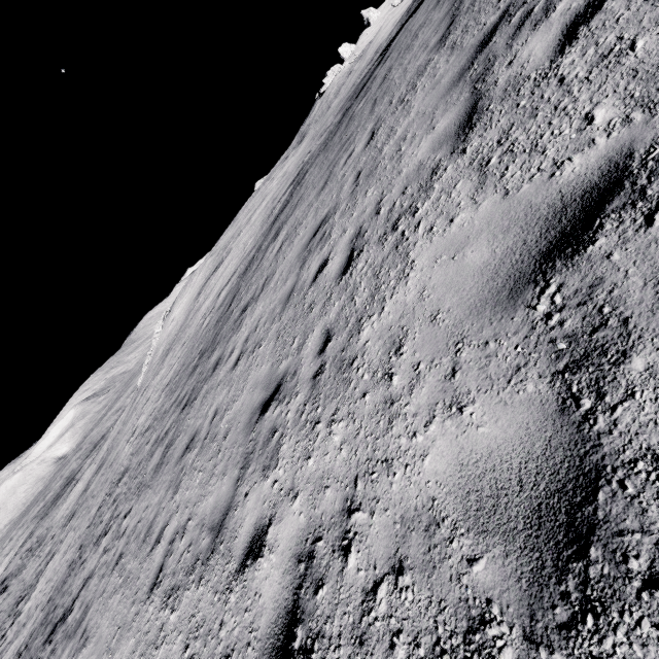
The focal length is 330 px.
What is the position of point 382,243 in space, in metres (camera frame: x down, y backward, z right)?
(-1.10, -4.22, 0.68)

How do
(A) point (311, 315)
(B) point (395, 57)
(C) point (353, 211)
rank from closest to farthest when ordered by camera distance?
(A) point (311, 315), (C) point (353, 211), (B) point (395, 57)

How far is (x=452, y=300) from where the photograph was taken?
2.68 m

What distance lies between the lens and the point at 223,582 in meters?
3.56

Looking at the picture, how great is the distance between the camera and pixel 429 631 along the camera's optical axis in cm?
169

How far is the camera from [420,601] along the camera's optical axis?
1.80 m

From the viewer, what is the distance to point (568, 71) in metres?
2.80

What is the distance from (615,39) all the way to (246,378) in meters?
6.36

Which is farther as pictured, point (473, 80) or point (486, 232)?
point (473, 80)

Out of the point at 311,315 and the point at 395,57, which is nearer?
the point at 311,315

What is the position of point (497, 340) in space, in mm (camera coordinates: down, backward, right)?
(71, -2160, 1104)

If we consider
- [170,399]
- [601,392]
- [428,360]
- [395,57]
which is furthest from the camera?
[170,399]

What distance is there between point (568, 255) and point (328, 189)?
7252mm

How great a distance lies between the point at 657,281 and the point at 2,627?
43.6 metres

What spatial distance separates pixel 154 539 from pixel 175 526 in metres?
1.14

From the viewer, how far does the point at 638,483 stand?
132 centimetres

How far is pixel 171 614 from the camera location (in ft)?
14.0

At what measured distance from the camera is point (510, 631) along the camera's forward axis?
1.44 m

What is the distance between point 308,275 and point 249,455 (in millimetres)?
3343

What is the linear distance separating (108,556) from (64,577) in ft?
31.5

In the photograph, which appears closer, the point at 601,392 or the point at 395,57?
the point at 601,392

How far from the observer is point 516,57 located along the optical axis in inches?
142

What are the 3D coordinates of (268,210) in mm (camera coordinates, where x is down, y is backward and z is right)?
(-7439, -20609, -3832)
